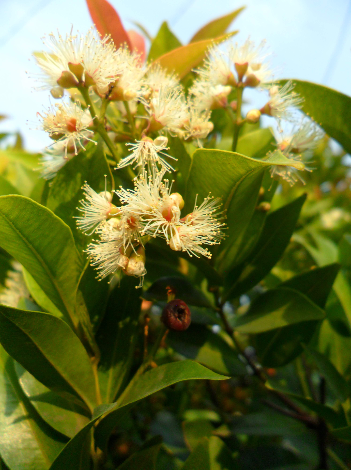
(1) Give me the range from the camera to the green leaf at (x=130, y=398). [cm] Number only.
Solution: 12.2
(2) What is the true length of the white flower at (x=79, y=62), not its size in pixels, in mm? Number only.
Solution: 21
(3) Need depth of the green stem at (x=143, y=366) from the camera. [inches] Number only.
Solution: 5.2
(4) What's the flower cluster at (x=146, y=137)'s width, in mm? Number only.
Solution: 74
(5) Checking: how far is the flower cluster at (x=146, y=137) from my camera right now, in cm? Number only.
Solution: 13.4
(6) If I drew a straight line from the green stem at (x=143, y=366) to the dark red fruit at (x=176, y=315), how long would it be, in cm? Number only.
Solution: 1.7
